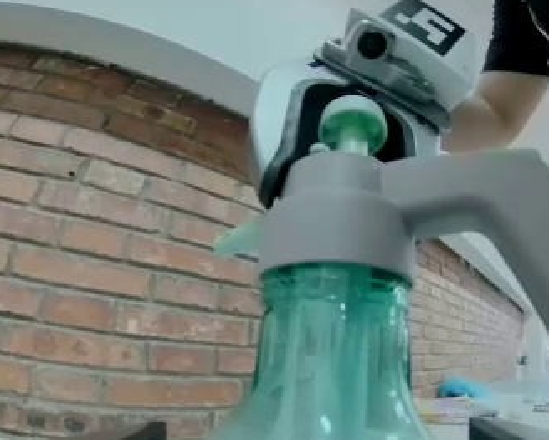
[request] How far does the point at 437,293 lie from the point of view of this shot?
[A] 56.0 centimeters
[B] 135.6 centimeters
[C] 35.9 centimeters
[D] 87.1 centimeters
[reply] D
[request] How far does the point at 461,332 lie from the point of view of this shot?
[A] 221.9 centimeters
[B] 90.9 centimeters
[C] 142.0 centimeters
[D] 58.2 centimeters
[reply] B
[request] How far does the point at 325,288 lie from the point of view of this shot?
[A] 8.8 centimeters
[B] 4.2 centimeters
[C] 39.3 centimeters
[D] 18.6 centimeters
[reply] A
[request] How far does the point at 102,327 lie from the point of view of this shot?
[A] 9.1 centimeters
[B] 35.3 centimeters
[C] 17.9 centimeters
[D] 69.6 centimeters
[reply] B
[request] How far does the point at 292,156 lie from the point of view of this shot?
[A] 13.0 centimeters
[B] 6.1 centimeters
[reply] A
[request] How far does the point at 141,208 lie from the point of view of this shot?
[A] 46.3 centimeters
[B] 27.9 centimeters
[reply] A
